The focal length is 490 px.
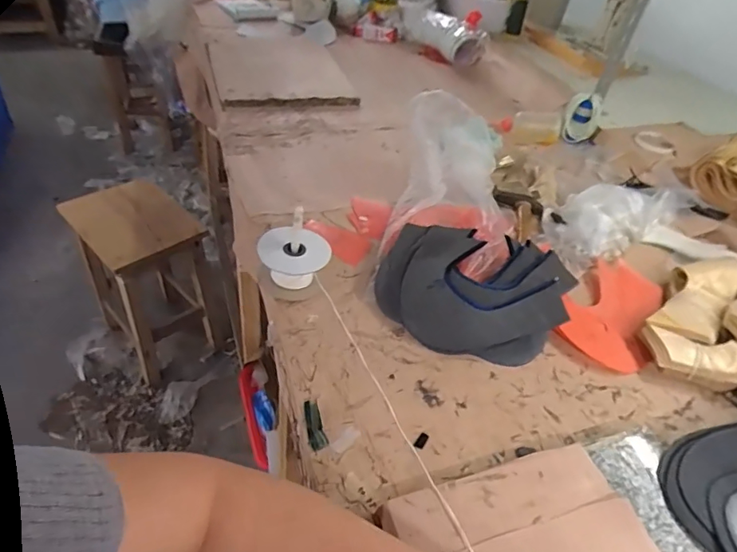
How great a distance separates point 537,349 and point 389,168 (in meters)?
0.453

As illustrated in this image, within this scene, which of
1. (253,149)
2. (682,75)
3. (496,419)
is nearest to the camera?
(496,419)

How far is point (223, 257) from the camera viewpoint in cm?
171.7

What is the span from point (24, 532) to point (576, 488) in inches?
17.01

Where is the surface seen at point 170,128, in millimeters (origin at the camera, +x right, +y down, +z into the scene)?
(-912, -677, 2267)

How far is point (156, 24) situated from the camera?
1817 mm

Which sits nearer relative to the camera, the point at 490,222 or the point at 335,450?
the point at 335,450

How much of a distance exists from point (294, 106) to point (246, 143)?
0.546ft

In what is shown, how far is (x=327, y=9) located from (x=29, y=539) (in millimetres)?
1449

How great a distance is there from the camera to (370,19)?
1419mm

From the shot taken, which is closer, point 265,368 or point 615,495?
point 615,495

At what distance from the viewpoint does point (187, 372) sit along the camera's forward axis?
1404 millimetres

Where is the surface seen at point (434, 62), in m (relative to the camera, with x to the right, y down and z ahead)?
(0.176, -0.572, 1.320)

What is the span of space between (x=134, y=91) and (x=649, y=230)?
7.440 feet

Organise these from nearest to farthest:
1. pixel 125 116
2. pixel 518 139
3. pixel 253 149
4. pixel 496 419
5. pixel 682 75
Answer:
1. pixel 496 419
2. pixel 253 149
3. pixel 518 139
4. pixel 682 75
5. pixel 125 116

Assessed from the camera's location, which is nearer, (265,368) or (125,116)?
(265,368)

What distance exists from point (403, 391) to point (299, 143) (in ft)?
1.813

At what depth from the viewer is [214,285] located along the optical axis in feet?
4.684

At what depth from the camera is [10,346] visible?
1.384m

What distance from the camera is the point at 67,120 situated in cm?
234.5

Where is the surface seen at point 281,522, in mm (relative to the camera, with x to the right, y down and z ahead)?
(-64, 182, 363)

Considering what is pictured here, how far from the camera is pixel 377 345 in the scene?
597 millimetres

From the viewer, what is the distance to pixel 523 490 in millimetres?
454
